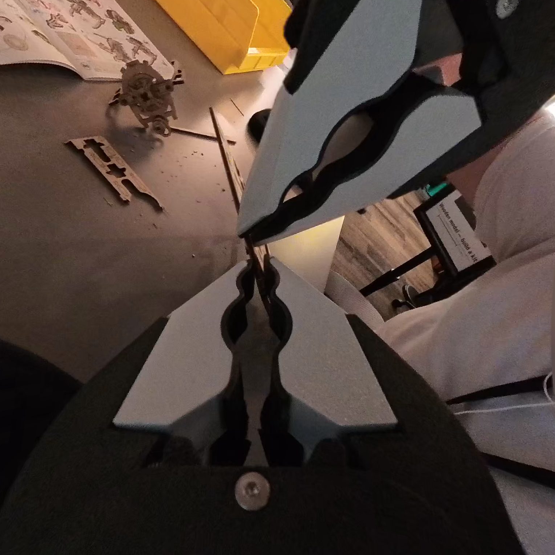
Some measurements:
which is nearer, the loose cut-out wooden strip at (112, 172) or the yellow bin at (215, 1)
Format: JSON

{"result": "loose cut-out wooden strip"}

Is the partly built wooden model at (144, 96) less than 55 centimetres from the camera? Format: JSON

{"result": true}

Which is closer: point (289, 203), the grey table at (25, 259)? Format: JSON

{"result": "point (289, 203)"}

